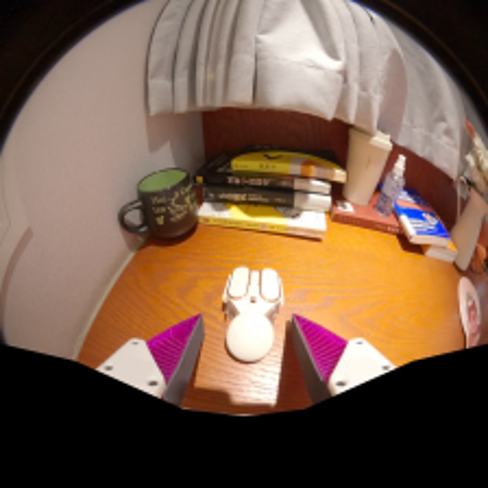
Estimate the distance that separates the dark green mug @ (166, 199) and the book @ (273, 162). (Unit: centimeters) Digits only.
18.8

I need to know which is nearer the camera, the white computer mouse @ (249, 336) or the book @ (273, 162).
white computer mouse

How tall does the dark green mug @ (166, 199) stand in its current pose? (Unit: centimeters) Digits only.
9.7

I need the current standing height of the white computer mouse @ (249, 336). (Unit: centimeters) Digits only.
3.2

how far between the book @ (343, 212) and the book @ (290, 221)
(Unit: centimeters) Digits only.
11.5

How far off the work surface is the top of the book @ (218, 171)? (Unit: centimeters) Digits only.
7.9

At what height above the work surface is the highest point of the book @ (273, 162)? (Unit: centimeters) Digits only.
9.6

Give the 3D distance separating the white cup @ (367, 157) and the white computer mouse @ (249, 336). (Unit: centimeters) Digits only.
33.5

